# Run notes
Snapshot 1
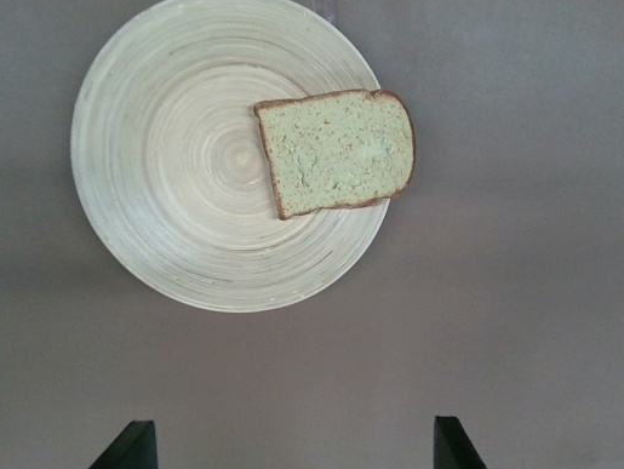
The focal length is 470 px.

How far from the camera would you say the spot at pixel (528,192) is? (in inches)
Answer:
21.0 inches
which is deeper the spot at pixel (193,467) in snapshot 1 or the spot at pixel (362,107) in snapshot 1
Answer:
the spot at pixel (193,467) in snapshot 1
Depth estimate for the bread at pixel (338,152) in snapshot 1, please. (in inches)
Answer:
17.8 inches
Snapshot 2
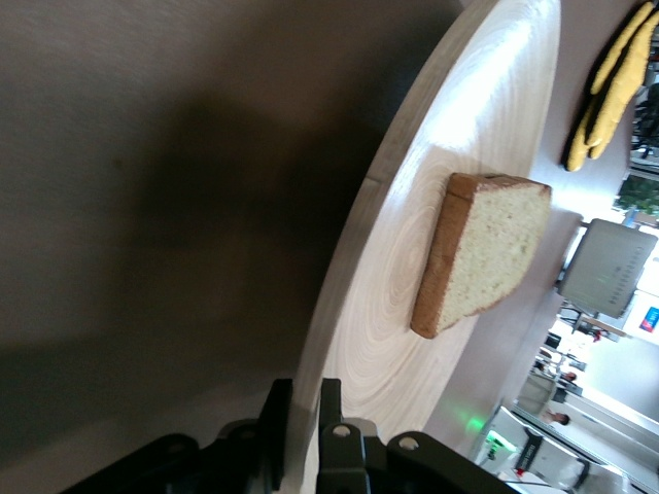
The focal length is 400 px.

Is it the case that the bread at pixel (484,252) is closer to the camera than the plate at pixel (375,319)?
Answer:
no
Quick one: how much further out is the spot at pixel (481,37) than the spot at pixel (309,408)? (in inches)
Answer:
2.0 inches
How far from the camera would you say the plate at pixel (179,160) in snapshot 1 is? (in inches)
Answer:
18.5 inches
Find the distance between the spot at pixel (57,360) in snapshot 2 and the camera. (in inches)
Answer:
4.6 inches
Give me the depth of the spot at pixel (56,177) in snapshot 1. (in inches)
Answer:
18.4 inches
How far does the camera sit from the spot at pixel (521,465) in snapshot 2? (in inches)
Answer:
44.8 inches
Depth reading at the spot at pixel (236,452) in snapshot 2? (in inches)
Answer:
4.3 inches
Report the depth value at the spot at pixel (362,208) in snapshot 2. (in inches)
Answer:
5.0 inches
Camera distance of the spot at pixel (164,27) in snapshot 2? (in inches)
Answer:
4.1 inches
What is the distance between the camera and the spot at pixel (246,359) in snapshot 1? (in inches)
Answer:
21.5 inches
